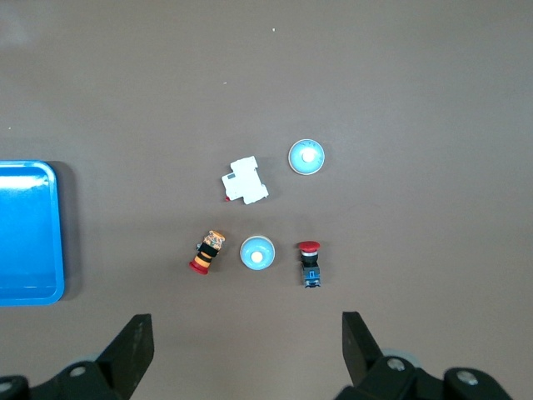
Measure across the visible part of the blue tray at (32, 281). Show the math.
Physical span ≈ 26.0 cm
Opposite edges: (32, 161), (32, 304)
Span in pixels = 304 − 161 = 143 px
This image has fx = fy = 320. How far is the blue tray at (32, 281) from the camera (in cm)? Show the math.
Depth = focal length × physical span / span in pixels = 320 × 26.0 / 143 = 58.2 cm
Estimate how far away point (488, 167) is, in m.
0.590
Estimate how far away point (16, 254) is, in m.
0.603
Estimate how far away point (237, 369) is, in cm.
62.6
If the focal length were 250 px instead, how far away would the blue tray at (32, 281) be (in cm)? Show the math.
Depth = focal length × physical span / span in pixels = 250 × 26.0 / 143 = 45.5 cm
